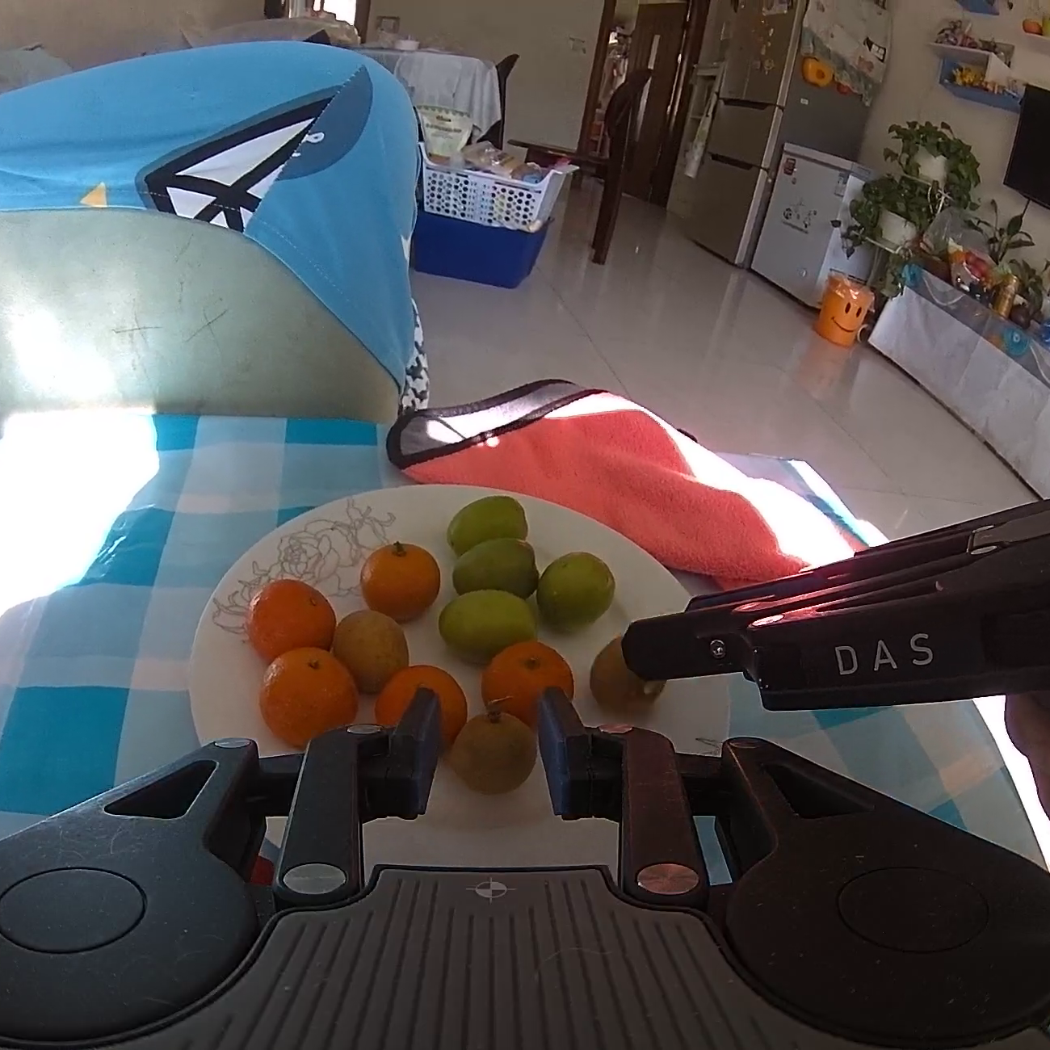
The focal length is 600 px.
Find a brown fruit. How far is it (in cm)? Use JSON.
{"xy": [493, 751], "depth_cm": 17.4}
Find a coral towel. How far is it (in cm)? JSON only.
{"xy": [605, 484], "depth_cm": 31.6}
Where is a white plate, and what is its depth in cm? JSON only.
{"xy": [662, 582], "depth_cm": 26.2}
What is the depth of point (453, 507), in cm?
28.8
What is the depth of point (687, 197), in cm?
305.2
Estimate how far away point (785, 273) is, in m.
2.336
